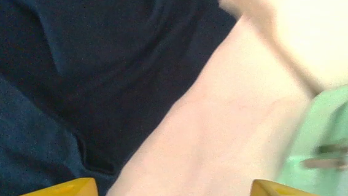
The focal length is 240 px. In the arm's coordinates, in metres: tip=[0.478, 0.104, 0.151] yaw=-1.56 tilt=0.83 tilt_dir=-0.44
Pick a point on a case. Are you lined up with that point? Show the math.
Case: at (329, 140)
Going straight down, the gripper lands at: (107, 178)
Error right in the image ≈ 0.229 m
Error up in the image ≈ 0.040 m
Image right, in the arm's axes = (cos(yaw), sin(yaw)) = (cos(-1.56), sin(-1.56)) = (0.011, -1.000)
Image up, in the arm's axes = (-sin(yaw), cos(yaw)) = (1.000, 0.011)
Move = error right * image right + error up * image up = 0.229 * (0.011, -1.000) + 0.040 * (1.000, 0.011) = (0.043, -0.229) m
New position = tip + move = (0.478, 0.104) + (0.043, -0.229) = (0.521, -0.125) m
Length of the move = sqrt(0.043^2 + (-0.229)^2) = 0.233 m
Lined up (within 0.02 m)? 0.233 >= 0.02, so no
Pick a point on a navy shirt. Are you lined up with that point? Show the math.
Navy shirt: at (68, 49)
Going straight down, the gripper lands at: (107, 178)
Error right in the image ≈ -0.045 m
Error up in the image ≈ 0.109 m
Image right, in the arm's axes = (cos(yaw), sin(yaw)) = (cos(-1.56), sin(-1.56)) = (0.011, -1.000)
Image up, in the arm's axes = (-sin(yaw), cos(yaw)) = (1.000, 0.011)
Move = error right * image right + error up * image up = -0.045 * (0.011, -1.000) + 0.109 * (1.000, 0.011) = (0.109, 0.046) m
New position = tip + move = (0.478, 0.104) + (0.109, 0.046) = (0.587, 0.150) m
Length of the move = sqrt(0.109^2 + 0.046^2) = 0.118 m
Lined up (within 0.02 m)? 0.118 >= 0.02, so no
